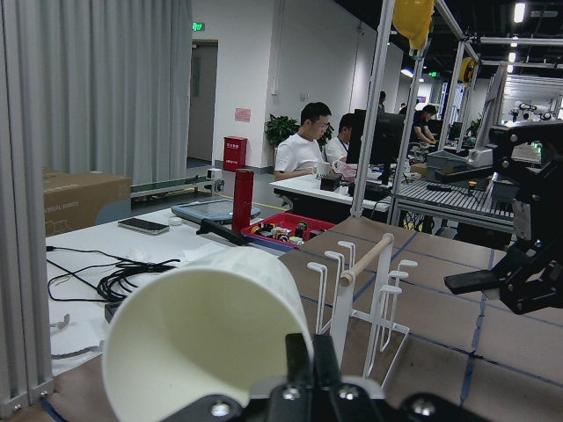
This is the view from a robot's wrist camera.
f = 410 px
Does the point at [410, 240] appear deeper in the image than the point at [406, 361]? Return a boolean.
True
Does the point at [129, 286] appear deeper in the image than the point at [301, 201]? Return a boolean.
False
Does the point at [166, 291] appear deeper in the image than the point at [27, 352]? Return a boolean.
False
